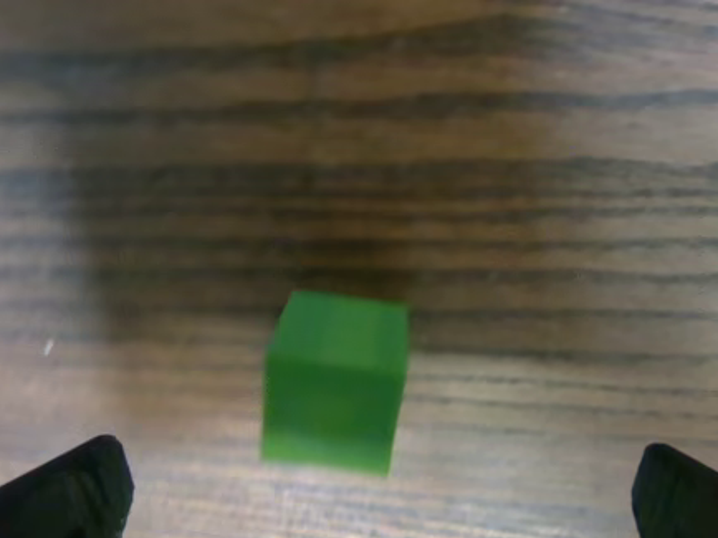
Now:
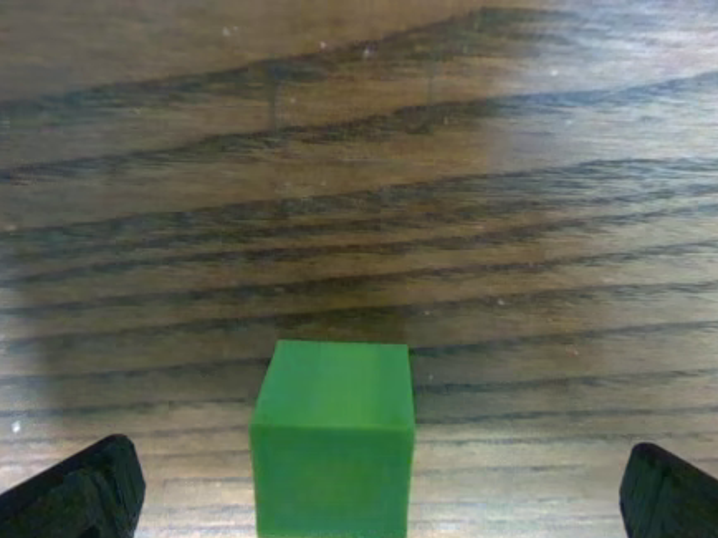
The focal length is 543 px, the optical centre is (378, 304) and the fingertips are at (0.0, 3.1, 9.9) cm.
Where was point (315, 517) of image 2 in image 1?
[311, 447]
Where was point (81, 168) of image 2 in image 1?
[137, 118]
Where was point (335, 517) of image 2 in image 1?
[328, 449]
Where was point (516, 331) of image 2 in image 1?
[504, 303]
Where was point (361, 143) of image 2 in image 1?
[384, 121]
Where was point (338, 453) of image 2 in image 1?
[339, 389]
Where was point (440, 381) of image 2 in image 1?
[433, 342]
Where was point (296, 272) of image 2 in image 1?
[315, 231]
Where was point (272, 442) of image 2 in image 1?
[283, 380]
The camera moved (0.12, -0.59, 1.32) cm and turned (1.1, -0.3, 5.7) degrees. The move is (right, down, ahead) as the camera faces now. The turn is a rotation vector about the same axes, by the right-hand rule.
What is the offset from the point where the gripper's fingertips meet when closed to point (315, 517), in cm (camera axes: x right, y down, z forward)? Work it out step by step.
Same point in image 1: (311, 447)
Lens distortion: small
With the camera's turn undone = (311, 447) rotated by (-1.1, 0.3, -5.7) degrees = (329, 464)
Parallax in y = 464 - 517 = -53 px
Pixels from centre = 464 - 304 = 160 px
Depth = (focal length * move down - pixels from centre * move ahead) / parallax = (543 * (-0.59) - 160 * 1.32) / (-53) = (-320.37 - 211.2) / (-53) = -531.57 / (-53) = 10.0 cm
Right of the camera = (x - centre x) * depth / focal length = (315 - 378) * 10.0 / 543 = -1.2 cm
Down from the camera = (y - centre y) * depth / focal length = (517 - 304) * 10.0 / 543 = 3.9 cm
Offset = (right, down, depth) - fingertips = (-1.2, 3.9, 10.0) - (0.0, 3.1, 9.9) = (-1.2, 0.8, 0.1) cm
If I closed now, would that point be between the fingertips? yes
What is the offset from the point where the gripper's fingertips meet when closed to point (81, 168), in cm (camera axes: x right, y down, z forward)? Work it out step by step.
Same point in image 1: (137, 118)
Lens distortion: small
With the camera's turn undone = (137, 118) rotated by (-1.1, 0.3, -5.7) degrees = (125, 154)
Parallax in x = 125 - 81 = 44 px
Pixels from centre = 125 - 378 = -253 px
Depth = (focal length * move right - pixels from centre * move ahead) / parallax = (543 * 0.12 - (-253) * 1.32) / 44 = (65.16 - (-333.96)) / 44 = 399.12 / 44 = 9.1 cm
Right of the camera = (x - centre x) * depth / focal length = (81 - 378) * 9.1 / 543 = -5.0 cm
Down from the camera = (y - centre y) * depth / focal length = (168 - 304) * 9.1 / 543 = -2.3 cm
Offset = (right, down, depth) - fingertips = (-5.0, -2.3, 9.1) - (0.0, 3.1, 9.9) = (-5.0, -5.4, -0.8) cm
If I closed now, would that point be between the fingertips? no
